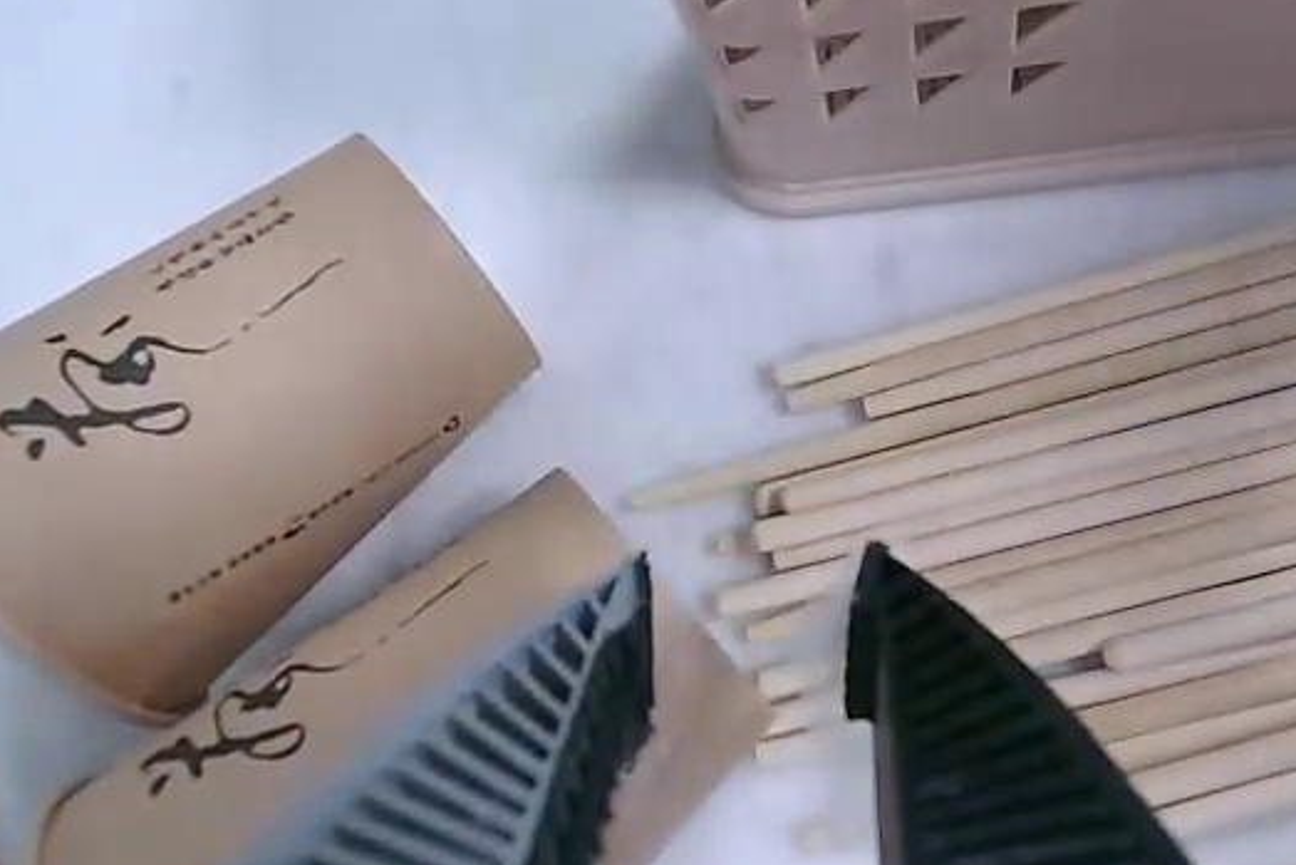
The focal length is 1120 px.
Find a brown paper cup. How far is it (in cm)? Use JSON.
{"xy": [162, 454], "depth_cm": 16.5}
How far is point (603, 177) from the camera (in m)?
0.235
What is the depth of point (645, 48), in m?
0.242
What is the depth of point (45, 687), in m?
0.225
